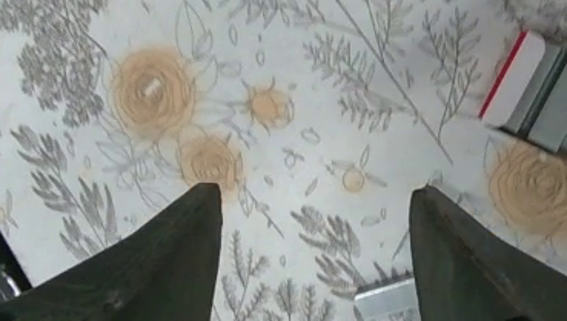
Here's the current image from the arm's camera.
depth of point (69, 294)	9 cm
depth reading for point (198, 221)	12 cm
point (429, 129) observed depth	27 cm
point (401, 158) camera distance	27 cm
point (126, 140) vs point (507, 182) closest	point (507, 182)
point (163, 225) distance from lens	12 cm
